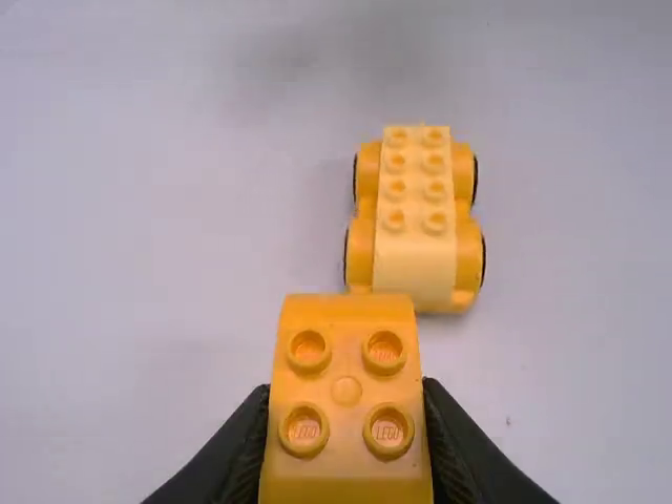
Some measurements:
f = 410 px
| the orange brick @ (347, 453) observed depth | 8 cm |
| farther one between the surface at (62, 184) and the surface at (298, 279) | The surface at (62, 184) |
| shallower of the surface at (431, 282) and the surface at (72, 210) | The surface at (431, 282) |
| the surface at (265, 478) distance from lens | 8 cm |
